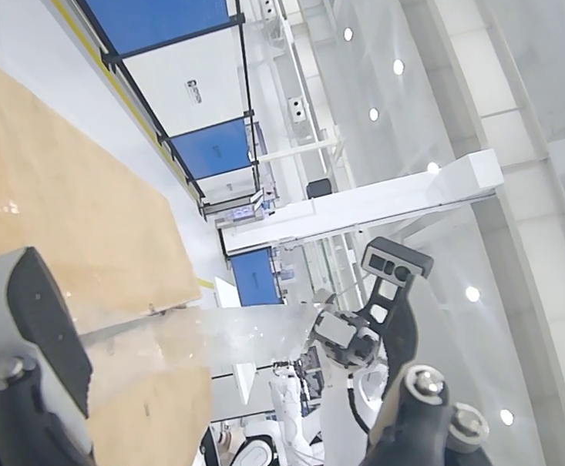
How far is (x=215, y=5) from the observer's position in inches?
109.73

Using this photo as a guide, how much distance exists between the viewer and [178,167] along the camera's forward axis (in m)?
5.165

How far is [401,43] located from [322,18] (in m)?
2.010

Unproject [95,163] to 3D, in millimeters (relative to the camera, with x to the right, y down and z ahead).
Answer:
(-115, -44, 217)

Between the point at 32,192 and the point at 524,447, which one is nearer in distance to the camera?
the point at 32,192

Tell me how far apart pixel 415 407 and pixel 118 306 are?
0.563ft

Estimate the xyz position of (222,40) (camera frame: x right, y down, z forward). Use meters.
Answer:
(-0.506, -1.623, 3.145)

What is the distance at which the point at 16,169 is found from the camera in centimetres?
13.4

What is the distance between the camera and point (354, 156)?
27.163 ft

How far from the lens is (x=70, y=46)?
2278 mm

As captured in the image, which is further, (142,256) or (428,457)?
(142,256)

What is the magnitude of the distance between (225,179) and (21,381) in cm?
611.7

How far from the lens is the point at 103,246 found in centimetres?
19.7

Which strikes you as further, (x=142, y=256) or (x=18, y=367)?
(x=142, y=256)

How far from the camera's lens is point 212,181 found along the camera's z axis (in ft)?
19.661

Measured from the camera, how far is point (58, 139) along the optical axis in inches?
6.95

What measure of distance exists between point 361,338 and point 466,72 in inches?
276.72
